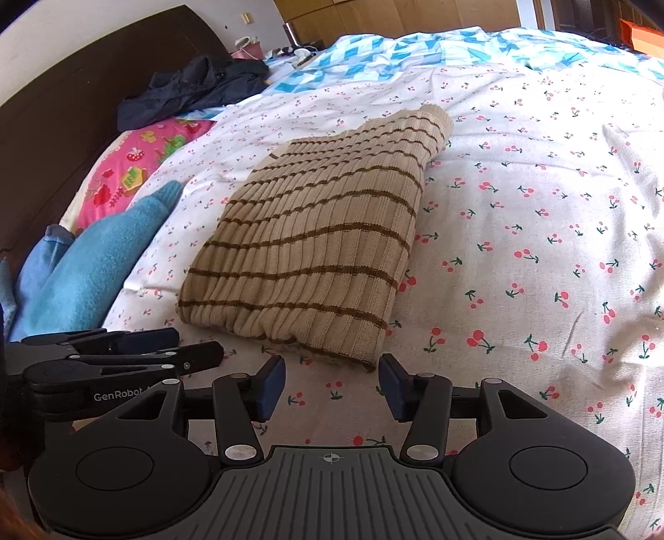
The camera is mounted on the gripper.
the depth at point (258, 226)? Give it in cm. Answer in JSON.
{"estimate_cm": 24.8}
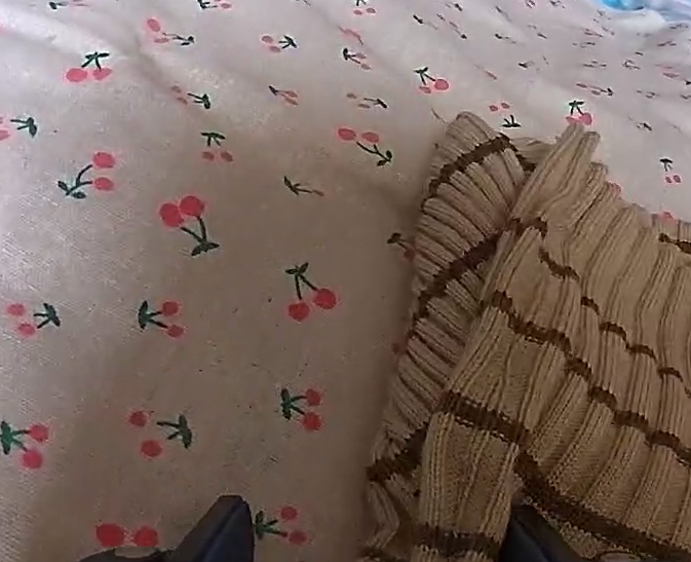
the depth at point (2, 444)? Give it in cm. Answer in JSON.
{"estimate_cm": 13.7}
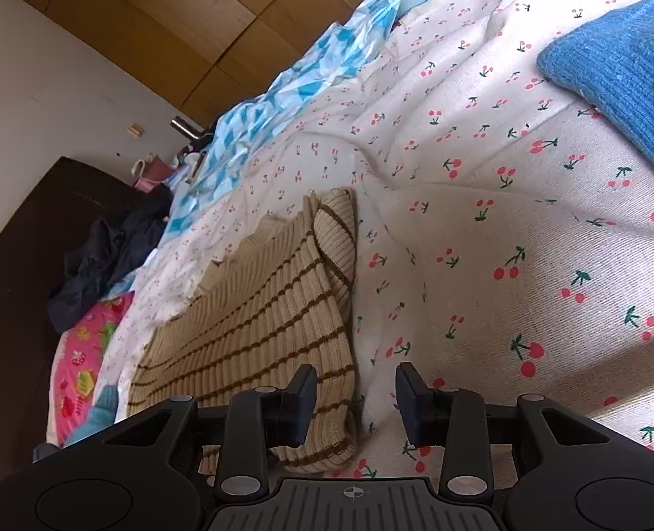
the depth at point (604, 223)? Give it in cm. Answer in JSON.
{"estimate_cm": 12.6}
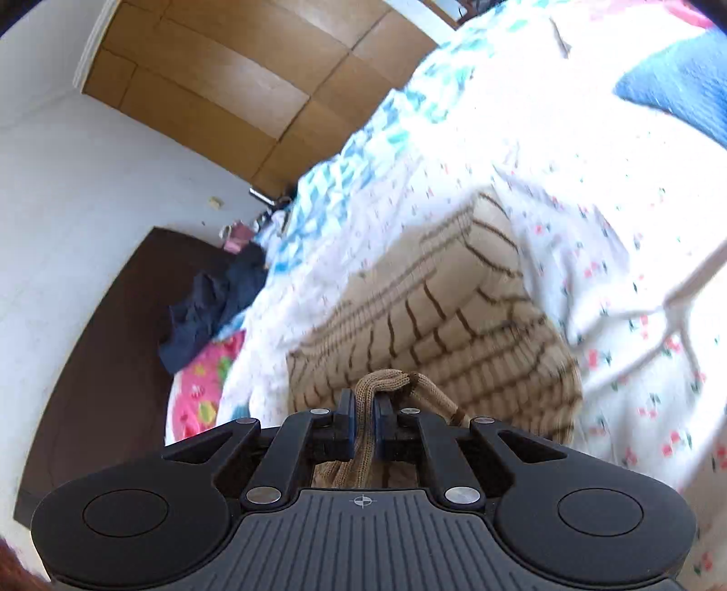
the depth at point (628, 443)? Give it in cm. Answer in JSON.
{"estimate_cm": 13.9}
